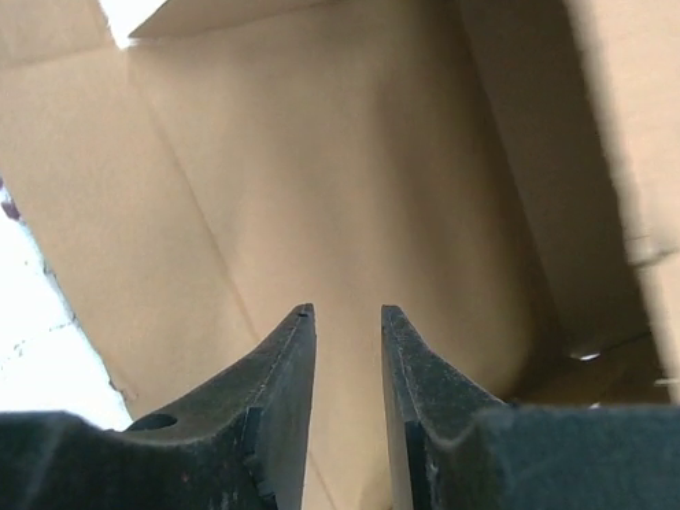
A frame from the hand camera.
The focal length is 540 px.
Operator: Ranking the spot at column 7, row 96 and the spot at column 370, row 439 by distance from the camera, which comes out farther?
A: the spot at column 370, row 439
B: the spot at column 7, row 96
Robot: A
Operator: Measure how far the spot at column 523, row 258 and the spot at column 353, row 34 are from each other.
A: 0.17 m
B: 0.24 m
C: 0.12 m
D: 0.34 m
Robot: A
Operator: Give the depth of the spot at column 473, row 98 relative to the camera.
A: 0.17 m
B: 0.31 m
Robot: B
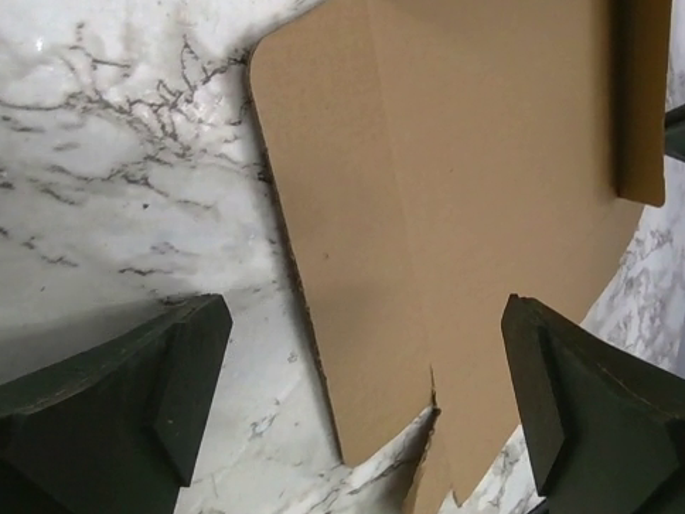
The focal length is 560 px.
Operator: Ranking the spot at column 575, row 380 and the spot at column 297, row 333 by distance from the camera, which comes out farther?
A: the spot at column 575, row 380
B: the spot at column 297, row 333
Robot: B
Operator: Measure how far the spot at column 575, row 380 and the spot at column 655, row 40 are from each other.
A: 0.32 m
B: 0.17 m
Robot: A
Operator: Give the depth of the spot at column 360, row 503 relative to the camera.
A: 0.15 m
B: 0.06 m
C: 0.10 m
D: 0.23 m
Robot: D
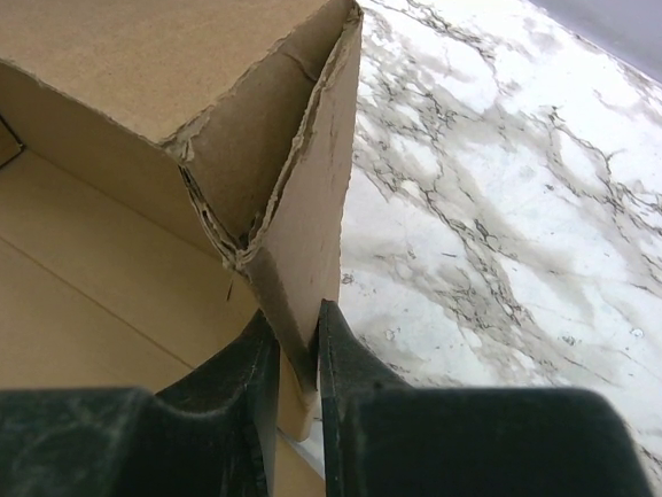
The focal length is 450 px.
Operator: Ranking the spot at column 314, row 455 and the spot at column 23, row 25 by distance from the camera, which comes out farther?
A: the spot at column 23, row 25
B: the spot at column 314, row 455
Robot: B
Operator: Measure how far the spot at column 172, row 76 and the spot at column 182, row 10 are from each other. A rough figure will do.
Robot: 0.02 m.
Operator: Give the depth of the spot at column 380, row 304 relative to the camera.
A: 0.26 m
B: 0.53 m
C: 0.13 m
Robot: A
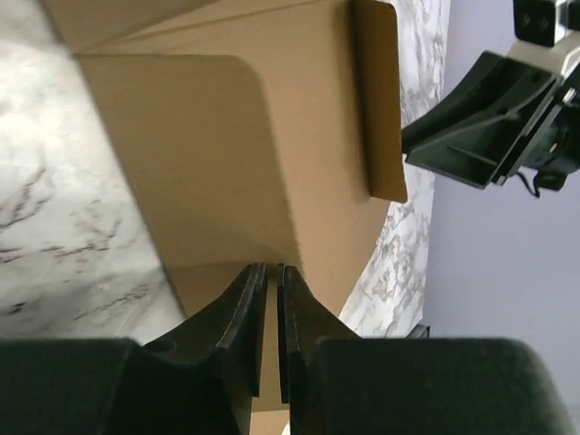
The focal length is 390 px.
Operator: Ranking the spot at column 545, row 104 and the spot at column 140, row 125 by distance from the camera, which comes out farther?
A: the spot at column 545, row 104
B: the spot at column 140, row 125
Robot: A
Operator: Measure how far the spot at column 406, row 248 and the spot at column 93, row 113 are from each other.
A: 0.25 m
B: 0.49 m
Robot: B
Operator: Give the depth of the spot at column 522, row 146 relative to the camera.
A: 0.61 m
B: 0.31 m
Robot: B
